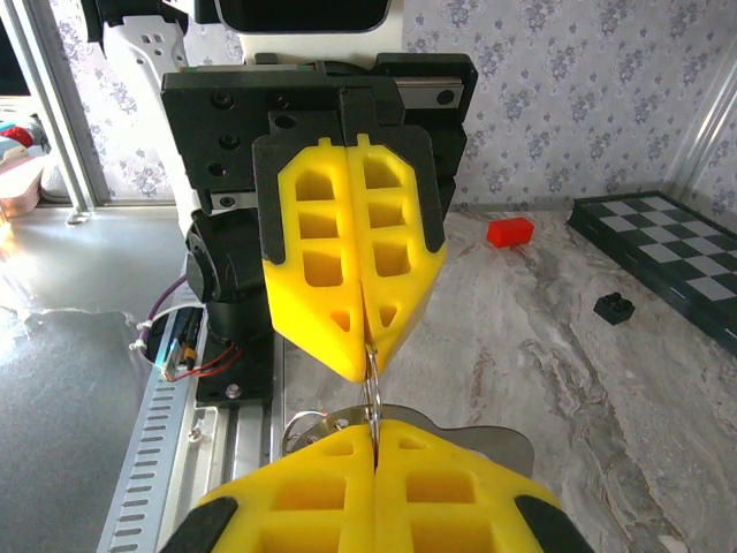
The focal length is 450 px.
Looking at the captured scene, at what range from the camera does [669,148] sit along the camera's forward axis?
801 mm

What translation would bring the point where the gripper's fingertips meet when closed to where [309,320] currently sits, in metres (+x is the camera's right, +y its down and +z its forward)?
(-0.017, -0.024, 0.023)

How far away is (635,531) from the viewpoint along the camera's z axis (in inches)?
13.65

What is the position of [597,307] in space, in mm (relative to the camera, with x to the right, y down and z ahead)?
(281, 37, 555)

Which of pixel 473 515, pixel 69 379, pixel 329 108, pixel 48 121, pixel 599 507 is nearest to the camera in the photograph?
pixel 473 515

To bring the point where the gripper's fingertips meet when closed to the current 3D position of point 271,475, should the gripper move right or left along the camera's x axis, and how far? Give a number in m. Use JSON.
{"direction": "left", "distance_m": 0.017}

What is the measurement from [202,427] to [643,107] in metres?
0.814

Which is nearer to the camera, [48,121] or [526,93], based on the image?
[48,121]

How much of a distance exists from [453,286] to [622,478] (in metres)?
0.281

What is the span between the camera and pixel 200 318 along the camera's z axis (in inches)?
20.13

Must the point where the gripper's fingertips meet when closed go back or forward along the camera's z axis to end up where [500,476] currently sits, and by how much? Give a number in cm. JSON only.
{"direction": "back", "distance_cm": 2.4}

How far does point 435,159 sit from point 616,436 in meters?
0.372

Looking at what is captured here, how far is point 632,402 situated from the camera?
1.470ft

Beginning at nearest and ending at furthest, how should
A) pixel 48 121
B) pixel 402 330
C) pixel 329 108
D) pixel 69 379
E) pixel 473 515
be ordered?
pixel 473 515 < pixel 402 330 < pixel 329 108 < pixel 69 379 < pixel 48 121

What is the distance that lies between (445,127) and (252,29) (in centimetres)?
7.4

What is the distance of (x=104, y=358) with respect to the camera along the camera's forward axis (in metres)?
0.452

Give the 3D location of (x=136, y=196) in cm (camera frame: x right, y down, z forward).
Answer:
(-37.1, -12.8, 71.1)

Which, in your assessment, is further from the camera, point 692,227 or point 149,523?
point 692,227

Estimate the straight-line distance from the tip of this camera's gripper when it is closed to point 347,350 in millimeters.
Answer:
28

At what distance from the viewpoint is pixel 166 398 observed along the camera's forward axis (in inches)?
16.56

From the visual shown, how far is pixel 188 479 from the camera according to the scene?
35.9 cm

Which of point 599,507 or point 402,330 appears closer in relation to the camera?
point 402,330

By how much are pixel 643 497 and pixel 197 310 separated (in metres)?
0.475

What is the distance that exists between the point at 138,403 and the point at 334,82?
0.387 m

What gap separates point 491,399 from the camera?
1.450 feet

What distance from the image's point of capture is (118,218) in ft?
2.184

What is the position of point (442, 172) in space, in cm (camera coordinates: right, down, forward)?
(2.8, -4.1, 17.6)
